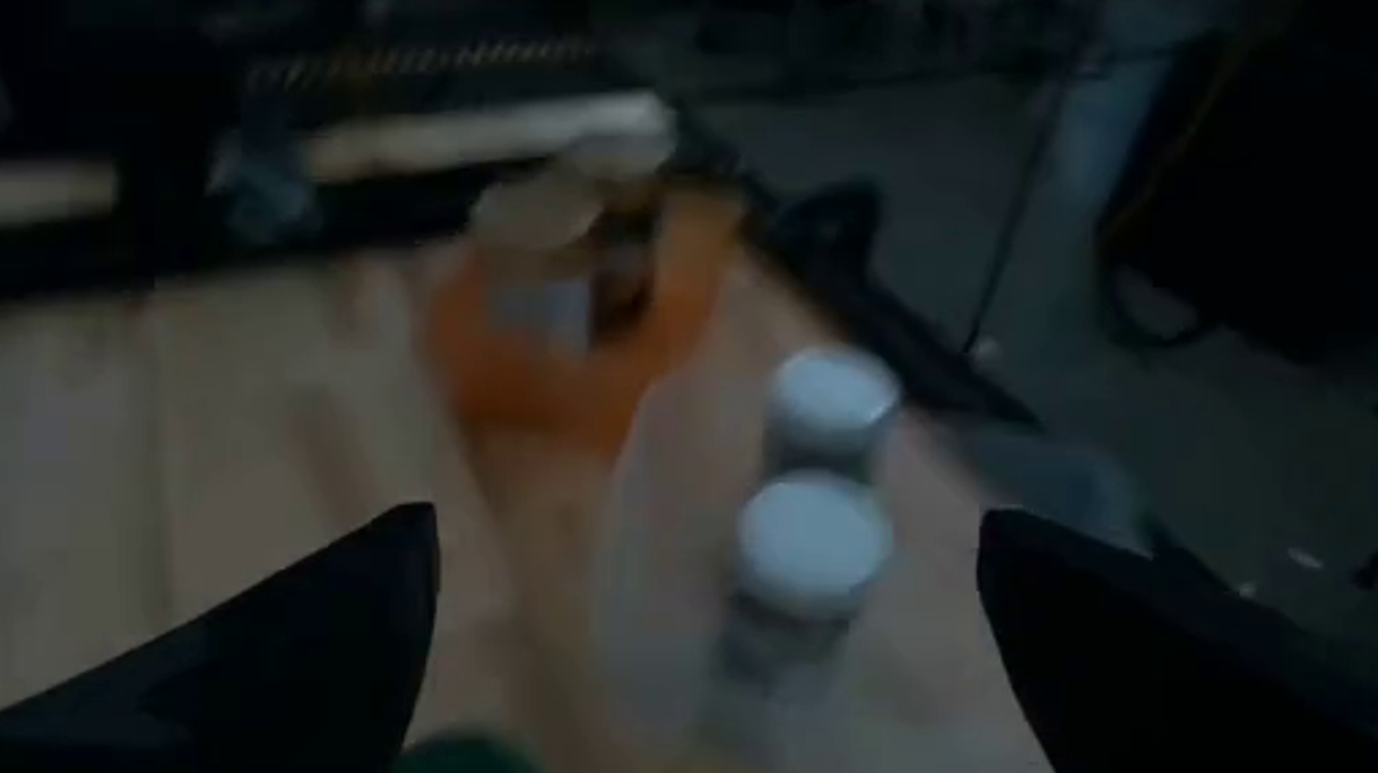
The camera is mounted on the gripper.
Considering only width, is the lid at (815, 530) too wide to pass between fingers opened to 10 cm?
no
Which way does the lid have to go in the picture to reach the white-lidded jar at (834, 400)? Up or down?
up
